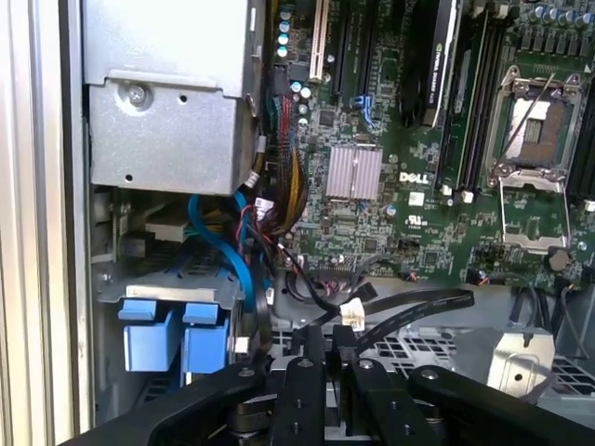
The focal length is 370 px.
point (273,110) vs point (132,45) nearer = Point (132,45)
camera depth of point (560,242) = 30.8 centimeters
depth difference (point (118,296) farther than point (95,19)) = 3.8 centimeters
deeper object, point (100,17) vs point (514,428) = Point (100,17)
